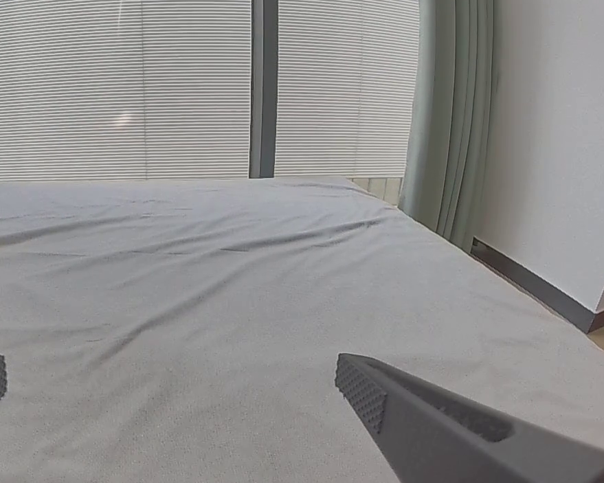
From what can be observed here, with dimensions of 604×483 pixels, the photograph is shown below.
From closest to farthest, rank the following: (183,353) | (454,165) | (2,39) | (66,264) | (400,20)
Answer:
(183,353) < (66,264) < (2,39) < (400,20) < (454,165)

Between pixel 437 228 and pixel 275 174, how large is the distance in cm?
85.1

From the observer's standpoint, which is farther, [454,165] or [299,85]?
[454,165]

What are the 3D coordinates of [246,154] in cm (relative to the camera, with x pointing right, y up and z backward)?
(-24.3, 39.5, -159.4)

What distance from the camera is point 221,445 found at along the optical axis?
38.7 cm

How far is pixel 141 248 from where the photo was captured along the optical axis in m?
0.788

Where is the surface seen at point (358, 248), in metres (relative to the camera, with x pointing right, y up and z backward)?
(0.144, -0.019, -0.951)

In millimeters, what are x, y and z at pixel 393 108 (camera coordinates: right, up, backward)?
(450, 594, -1643)

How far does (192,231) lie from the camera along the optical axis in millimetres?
916

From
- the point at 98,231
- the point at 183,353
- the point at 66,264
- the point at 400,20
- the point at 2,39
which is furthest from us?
the point at 400,20

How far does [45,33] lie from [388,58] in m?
1.542

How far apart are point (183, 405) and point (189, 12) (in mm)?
1471

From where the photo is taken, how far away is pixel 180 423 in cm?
40.1

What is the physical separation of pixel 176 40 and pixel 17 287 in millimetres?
1215

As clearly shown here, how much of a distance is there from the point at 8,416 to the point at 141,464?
184mm

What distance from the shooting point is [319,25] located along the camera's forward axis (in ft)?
4.545

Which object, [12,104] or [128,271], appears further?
[12,104]

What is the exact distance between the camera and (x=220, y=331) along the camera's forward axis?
0.573 meters

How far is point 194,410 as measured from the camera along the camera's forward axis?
1.387ft

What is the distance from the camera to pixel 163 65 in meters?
1.305

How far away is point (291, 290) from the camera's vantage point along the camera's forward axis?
0.726 metres

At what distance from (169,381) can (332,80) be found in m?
1.402

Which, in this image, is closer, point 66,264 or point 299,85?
point 66,264
